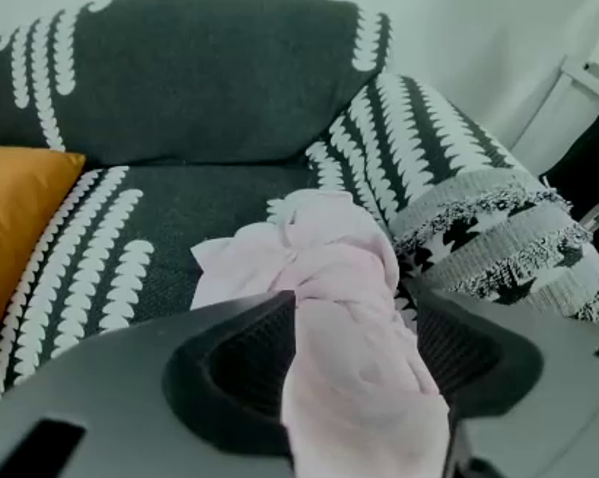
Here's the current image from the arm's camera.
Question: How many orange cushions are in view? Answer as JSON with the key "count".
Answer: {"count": 1}

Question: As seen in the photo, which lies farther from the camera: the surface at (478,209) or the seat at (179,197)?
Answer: seat at (179,197)

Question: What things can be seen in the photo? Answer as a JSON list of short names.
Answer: ["dark sofa with white pattern", "orange cushion", "pink cloth", "black and white fringed textile", "gripper fingers", "white wall"]

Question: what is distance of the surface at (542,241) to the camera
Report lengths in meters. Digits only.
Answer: 0.116

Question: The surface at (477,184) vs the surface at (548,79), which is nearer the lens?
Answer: surface at (477,184)

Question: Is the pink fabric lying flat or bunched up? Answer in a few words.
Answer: Bunched up

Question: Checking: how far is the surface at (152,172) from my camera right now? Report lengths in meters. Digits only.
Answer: 0.375

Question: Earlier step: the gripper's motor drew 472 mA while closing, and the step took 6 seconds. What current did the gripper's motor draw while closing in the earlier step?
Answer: The gripper's motor drew 472 mA while closing.

